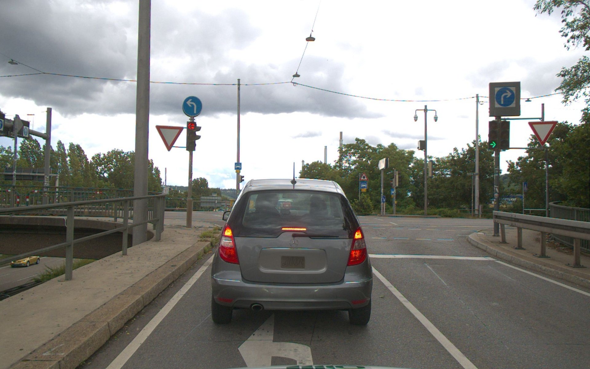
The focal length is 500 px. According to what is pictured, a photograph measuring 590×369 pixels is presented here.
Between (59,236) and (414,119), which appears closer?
(59,236)

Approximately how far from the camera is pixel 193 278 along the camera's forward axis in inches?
309

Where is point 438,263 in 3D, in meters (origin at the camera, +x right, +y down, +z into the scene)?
(2.81, 1.59, 10.10)

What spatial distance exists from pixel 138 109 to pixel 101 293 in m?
6.40

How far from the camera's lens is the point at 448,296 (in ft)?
22.9

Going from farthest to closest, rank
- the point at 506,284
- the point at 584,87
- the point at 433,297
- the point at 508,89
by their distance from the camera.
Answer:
the point at 584,87 → the point at 508,89 → the point at 506,284 → the point at 433,297

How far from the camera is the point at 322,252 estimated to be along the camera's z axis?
5.09m

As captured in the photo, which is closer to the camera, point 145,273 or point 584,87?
point 145,273

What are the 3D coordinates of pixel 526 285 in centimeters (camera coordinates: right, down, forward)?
(364, 159, 798)

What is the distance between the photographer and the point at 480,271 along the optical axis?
9.36 metres

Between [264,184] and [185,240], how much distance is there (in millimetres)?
7157

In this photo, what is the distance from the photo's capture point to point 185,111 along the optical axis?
15235mm

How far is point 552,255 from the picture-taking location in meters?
10.8

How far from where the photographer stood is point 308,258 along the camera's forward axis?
199 inches

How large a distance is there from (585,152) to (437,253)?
22.8ft

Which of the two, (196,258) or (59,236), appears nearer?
(196,258)

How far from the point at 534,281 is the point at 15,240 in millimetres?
16858

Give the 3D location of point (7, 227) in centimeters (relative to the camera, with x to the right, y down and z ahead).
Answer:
(-1016, 153, 1723)

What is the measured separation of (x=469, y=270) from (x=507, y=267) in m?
1.10

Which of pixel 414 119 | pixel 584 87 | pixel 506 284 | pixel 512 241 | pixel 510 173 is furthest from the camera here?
pixel 510 173

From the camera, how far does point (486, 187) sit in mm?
48924

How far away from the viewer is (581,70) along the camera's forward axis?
762 inches

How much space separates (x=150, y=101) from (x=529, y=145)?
43165mm
